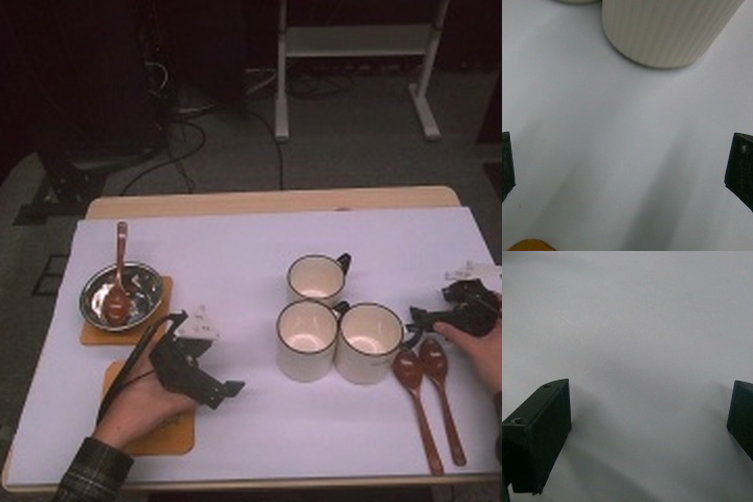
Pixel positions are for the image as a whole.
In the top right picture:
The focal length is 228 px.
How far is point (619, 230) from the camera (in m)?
0.12
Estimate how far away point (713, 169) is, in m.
0.14
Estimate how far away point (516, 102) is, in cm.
14.6
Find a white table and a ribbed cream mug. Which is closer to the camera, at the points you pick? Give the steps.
White table: at (535, 94), depth ≈ 14.9 cm
Ribbed cream mug: at (667, 27), depth ≈ 12.7 cm
Comparison: 12.7 < 14.9
Answer: ribbed cream mug
